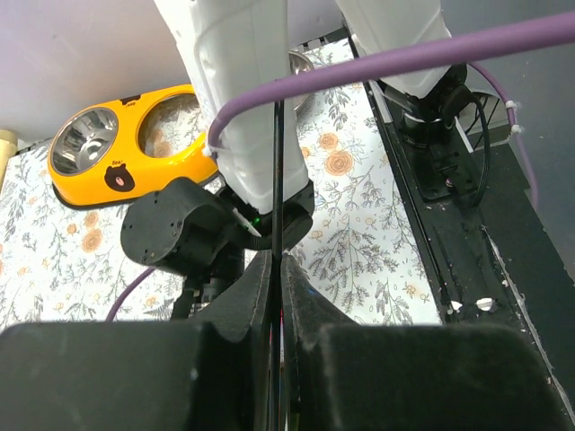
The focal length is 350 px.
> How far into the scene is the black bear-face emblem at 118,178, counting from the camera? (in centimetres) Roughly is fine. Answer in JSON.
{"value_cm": 55}
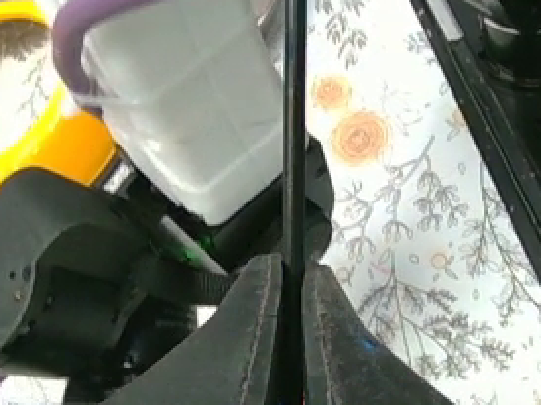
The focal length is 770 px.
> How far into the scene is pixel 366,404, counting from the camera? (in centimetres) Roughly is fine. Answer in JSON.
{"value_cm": 8}
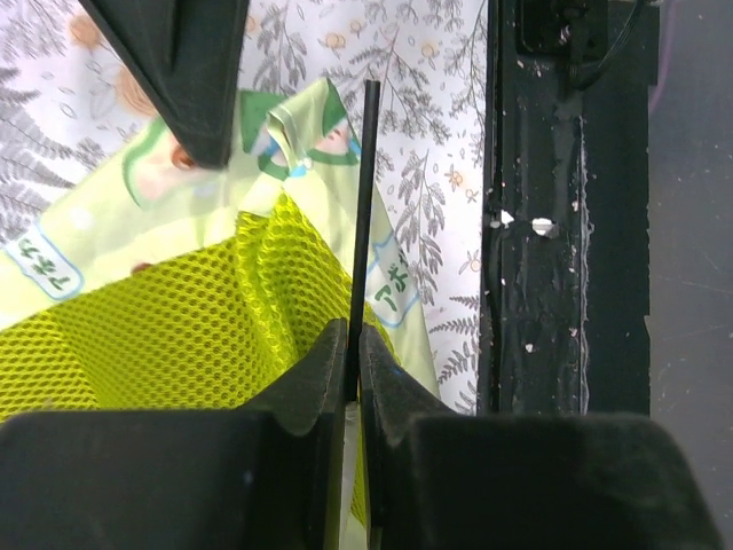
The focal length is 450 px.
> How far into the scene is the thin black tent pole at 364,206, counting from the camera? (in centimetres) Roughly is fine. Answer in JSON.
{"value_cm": 13}
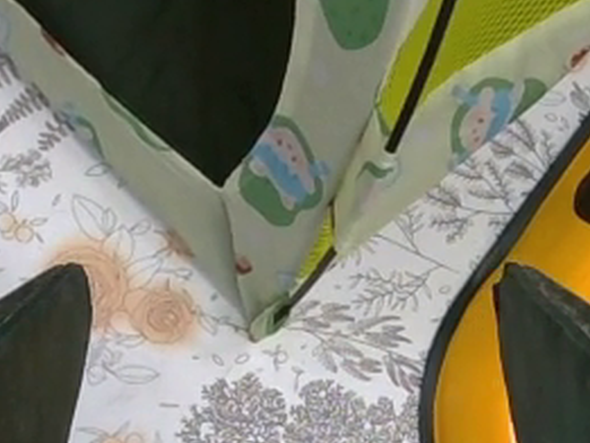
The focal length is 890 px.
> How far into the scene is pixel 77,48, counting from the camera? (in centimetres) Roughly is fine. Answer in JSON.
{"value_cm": 42}
